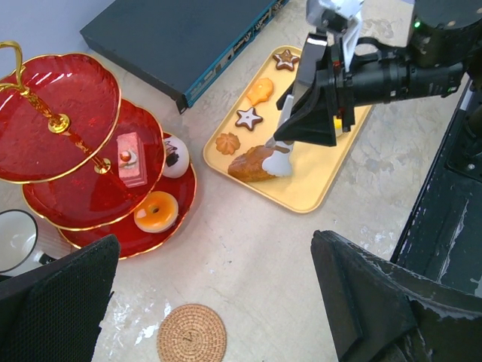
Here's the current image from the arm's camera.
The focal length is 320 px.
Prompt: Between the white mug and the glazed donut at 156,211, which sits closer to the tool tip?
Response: glazed donut

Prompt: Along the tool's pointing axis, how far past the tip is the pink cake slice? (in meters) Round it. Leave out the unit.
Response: 0.22

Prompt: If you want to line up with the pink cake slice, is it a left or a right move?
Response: left

